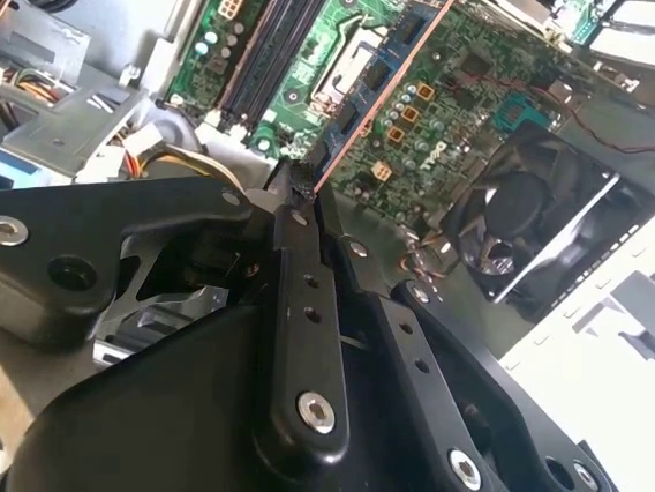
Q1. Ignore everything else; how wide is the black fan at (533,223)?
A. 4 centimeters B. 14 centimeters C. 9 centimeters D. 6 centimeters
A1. C

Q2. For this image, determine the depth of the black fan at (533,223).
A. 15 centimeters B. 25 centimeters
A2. B

